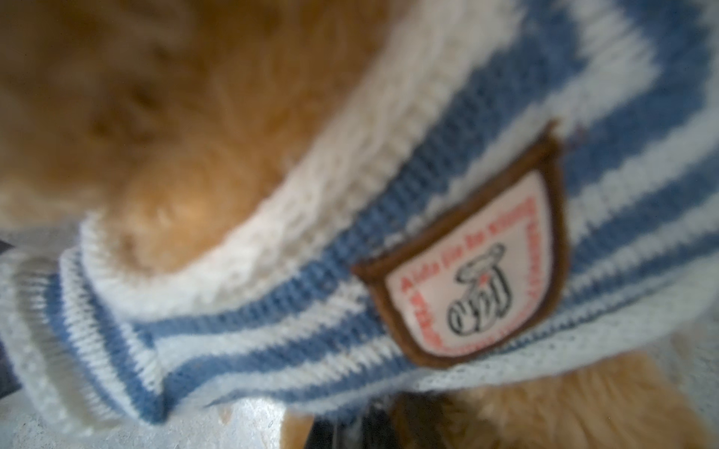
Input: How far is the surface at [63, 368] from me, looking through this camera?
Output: 70 millimeters
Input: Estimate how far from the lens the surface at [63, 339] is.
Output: 68 millimeters
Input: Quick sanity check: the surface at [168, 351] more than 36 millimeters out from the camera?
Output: yes
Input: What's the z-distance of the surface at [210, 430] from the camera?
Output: 136 millimeters
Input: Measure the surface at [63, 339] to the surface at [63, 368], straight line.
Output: 9 millimeters
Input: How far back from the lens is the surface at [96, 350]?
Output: 70 millimeters
